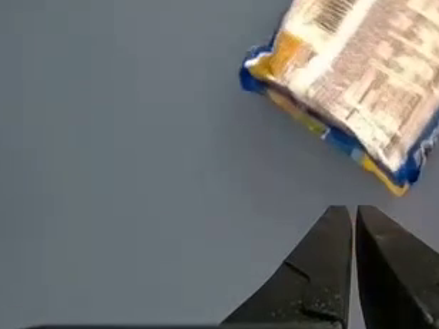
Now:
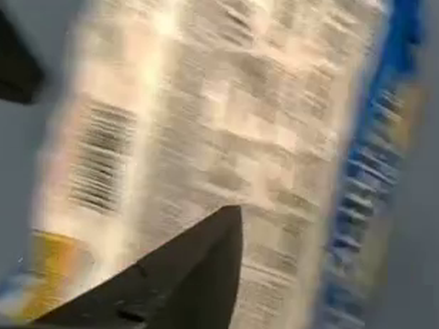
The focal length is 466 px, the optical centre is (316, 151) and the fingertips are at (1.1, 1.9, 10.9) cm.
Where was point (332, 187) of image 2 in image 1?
out of view
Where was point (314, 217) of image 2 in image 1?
out of view
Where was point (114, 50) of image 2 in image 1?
out of view
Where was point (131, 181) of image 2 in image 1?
[353, 20]
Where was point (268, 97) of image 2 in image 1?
out of view
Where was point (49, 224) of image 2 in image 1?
[292, 29]
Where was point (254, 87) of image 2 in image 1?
out of view
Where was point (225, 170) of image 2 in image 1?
[412, 32]
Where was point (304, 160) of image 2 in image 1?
out of view
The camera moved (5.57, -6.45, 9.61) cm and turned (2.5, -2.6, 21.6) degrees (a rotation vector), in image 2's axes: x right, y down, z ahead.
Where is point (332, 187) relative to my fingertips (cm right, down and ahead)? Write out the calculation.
In image 1: out of view, so can't triangulate
Depth by eye ≈ 10.6 cm
Right of the camera = (x − centre x) × depth ÷ focal length = (332 − 316) × 10.6 ÷ 466 = 0.4 cm
Down from the camera = (y − centre y) × depth ÷ focal length = (187 − 151) × 10.6 ÷ 466 = 0.8 cm
From the fingertips = (right, down, depth) − fingertips = (0.4, 0.8, 10.6) − (1.1, 1.9, 10.9) = (-0.7, -1.1, -0.3) cm
Between the fingers? maybe
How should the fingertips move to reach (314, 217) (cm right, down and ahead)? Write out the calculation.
In image 1: out of view, so can't triangulate
Depth by eye ≈ 10.6 cm
Right of the camera = (x − centre x) × depth ÷ focal length = (314 − 316) × 10.6 ÷ 466 = 0.0 cm
Down from the camera = (y − centre y) × depth ÷ focal length = (217 − 151) × 10.6 ÷ 466 = 1.5 cm
From the fingertips = (right, down, depth) − fingertips = (0.0, 1.5, 10.6) − (1.1, 1.9, 10.9) = (-1.1, -0.4, -0.3) cm
Between the fingers? yes
